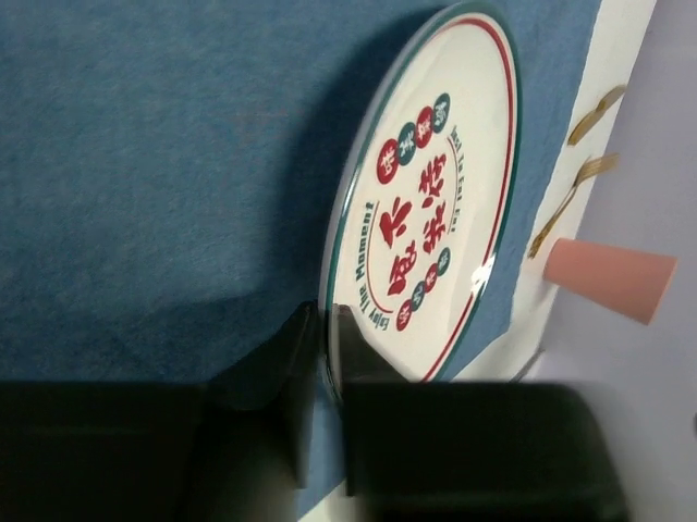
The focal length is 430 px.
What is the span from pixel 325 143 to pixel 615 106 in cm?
57.9

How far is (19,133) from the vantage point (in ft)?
0.269

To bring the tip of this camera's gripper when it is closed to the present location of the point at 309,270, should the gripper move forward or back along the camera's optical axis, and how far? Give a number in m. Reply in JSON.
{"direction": "forward", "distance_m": 0.018}

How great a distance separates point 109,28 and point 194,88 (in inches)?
0.87

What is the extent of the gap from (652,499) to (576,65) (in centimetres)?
78.7

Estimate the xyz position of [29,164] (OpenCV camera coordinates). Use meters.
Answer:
(-0.063, -0.020, 0.085)

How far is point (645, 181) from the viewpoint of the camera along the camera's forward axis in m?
0.636

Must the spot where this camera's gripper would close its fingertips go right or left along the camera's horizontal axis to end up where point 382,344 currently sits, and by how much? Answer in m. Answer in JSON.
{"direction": "right", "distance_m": 0.028}

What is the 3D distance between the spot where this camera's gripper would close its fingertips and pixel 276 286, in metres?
0.021

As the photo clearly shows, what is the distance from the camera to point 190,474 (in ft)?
0.111

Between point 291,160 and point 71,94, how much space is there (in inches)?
2.61

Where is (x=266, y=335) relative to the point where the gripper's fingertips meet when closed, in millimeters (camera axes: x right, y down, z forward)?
(-22, 10, 12)

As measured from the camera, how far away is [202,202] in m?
0.120

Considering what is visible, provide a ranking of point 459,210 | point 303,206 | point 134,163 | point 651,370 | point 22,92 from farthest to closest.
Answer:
point 651,370 → point 459,210 → point 303,206 → point 134,163 → point 22,92

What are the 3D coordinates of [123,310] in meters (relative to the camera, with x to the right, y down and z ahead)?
(-0.057, 0.012, 0.113)

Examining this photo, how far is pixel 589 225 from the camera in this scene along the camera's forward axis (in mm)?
696

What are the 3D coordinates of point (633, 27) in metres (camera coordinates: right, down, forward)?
(0.339, -0.275, 0.489)

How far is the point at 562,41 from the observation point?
0.297m

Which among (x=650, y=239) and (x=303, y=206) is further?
(x=650, y=239)

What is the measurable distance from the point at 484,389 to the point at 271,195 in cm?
11.4

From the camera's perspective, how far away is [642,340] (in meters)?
0.693

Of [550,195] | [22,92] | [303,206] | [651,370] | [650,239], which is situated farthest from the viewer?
[651,370]

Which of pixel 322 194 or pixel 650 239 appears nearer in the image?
pixel 322 194

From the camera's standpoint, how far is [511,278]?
407 mm

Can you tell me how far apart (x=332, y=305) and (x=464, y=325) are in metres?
0.205

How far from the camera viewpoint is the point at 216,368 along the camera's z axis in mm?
147

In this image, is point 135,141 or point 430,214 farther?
point 430,214
